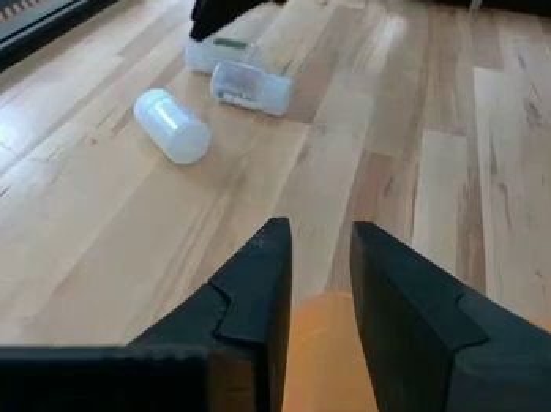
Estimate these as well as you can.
**I'm wondering whether the bottle at [172, 125] is less wide than 2 inches. Return JSON.**
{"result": true}

